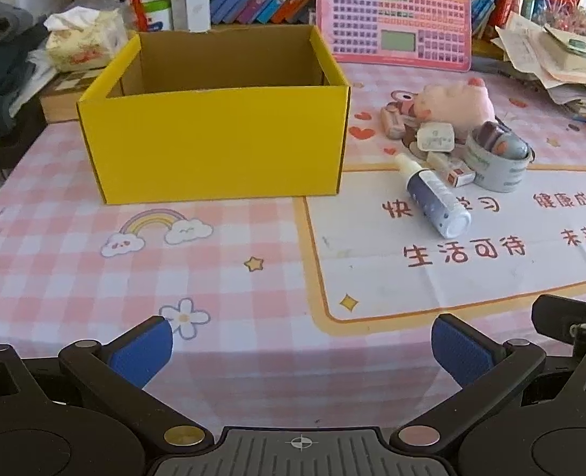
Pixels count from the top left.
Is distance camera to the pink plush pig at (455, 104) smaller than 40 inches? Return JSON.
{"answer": true}
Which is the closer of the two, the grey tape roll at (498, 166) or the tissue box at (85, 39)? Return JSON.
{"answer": "grey tape roll"}
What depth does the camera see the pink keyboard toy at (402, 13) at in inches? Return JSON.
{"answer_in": 25.9}
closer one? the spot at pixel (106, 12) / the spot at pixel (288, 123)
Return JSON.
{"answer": "spot at pixel (288, 123)"}
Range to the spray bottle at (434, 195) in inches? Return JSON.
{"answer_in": 14.3}
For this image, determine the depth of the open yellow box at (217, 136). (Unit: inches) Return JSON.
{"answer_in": 13.4}
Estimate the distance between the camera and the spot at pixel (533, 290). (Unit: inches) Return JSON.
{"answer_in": 12.6}
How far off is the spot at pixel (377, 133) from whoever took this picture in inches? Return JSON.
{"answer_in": 19.7}
